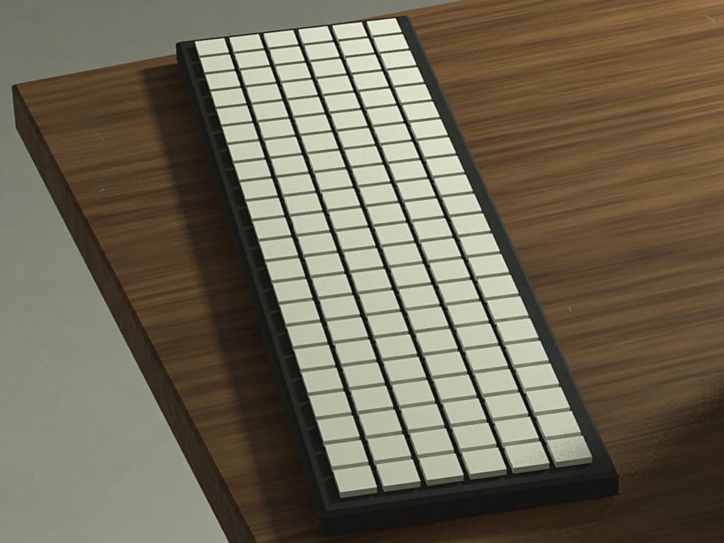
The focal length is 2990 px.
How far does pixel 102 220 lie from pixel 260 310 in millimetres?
133

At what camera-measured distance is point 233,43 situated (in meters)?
1.617

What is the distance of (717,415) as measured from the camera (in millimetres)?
1346

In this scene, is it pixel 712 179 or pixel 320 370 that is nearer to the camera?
pixel 320 370

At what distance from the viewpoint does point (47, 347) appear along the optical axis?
9.145 ft

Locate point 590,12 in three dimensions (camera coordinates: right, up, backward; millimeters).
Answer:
(128, 145, -1673)

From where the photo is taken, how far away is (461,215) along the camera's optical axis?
1.465m

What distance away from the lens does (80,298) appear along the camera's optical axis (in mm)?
2856

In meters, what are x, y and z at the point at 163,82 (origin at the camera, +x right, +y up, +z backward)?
(-0.107, 0.102, -1.617)

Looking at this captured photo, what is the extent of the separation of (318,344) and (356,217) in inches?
4.33

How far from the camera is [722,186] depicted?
59.53 inches

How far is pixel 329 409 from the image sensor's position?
4.356 feet

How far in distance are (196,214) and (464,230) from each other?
5.60 inches

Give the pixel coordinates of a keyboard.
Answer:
(386, 282)

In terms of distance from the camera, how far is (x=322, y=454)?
1.305 metres

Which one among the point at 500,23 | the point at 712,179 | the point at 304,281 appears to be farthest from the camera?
the point at 500,23

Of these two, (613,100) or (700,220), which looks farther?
(613,100)

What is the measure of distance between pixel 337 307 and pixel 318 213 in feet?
0.277
